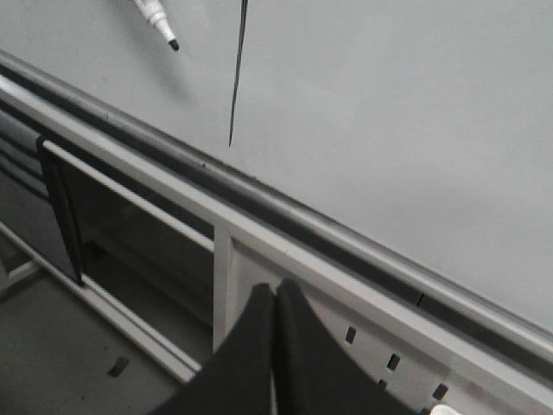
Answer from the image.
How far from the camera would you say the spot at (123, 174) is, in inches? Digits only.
18.1
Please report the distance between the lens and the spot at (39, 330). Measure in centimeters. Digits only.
110.8
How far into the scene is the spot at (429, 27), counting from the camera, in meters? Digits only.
0.205
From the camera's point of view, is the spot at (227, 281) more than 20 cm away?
yes
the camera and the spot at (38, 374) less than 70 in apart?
yes
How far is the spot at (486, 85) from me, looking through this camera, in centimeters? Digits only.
20.2
